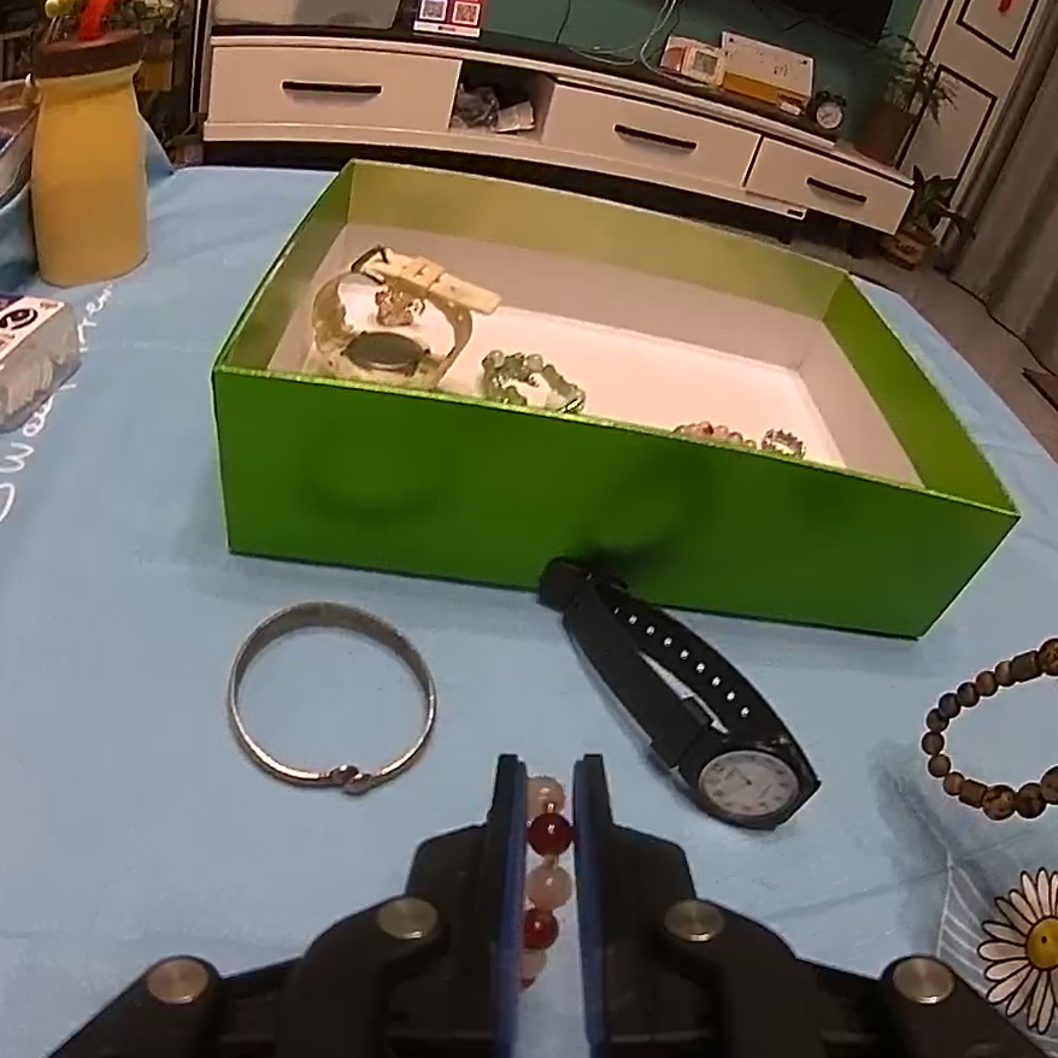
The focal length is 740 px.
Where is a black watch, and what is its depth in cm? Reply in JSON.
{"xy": [722, 739], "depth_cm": 20.0}
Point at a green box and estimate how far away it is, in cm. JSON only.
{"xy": [347, 472], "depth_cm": 21.1}
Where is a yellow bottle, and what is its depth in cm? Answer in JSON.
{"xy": [86, 168], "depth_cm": 28.5}
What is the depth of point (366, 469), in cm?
21.1
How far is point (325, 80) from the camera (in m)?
1.384
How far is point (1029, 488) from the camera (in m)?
0.416
